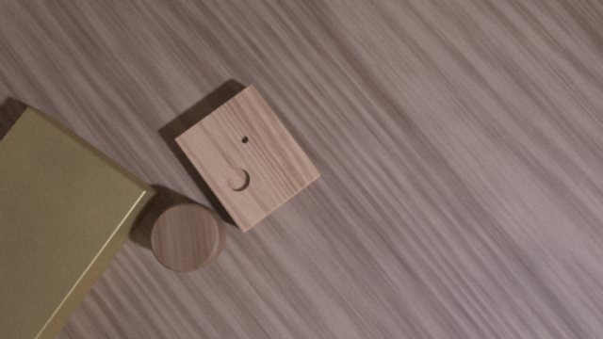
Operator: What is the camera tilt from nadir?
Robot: 7°
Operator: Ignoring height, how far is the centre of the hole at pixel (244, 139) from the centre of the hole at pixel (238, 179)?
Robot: 2.5 cm
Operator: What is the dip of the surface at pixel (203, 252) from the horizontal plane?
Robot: 1°
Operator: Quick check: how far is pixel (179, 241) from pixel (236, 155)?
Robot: 6.2 cm
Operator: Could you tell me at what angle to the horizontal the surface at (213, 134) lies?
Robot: 0°
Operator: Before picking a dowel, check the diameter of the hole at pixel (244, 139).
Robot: 0.5 cm
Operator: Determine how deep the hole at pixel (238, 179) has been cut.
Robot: 0.3 cm
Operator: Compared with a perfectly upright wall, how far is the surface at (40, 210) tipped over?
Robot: 90°
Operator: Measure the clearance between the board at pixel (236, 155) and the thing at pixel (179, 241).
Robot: 0.7 cm
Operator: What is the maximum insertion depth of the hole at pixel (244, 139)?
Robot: 0.6 cm
